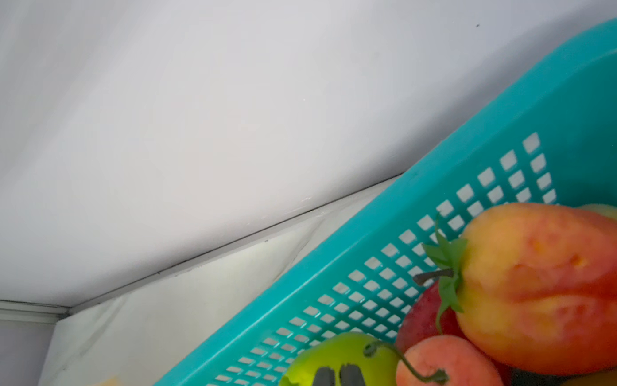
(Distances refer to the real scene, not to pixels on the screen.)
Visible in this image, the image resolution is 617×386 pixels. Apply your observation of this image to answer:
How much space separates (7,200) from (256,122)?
0.269 metres

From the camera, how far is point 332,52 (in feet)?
0.567

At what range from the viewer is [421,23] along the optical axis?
0.518 ft

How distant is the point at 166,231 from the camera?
0.364 meters

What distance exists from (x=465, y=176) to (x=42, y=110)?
258 millimetres

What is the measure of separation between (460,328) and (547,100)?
0.302 feet

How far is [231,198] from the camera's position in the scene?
30.4 cm

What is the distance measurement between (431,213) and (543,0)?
0.395ft

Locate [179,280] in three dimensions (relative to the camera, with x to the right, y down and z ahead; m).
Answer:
(-0.172, 0.111, 0.414)

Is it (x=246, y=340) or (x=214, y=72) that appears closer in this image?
(x=246, y=340)

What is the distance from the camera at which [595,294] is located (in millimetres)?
86

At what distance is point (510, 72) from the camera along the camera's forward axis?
0.180 meters

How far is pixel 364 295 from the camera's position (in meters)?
0.158

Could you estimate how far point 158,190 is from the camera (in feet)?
0.961

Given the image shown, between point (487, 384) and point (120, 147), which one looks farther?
point (120, 147)

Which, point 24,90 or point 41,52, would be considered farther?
point 24,90

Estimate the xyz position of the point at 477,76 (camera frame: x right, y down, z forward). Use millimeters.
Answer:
(107, -69, 183)

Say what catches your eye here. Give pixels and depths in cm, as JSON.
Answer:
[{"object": "teal basket", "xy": [605, 91], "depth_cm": 10.0}]
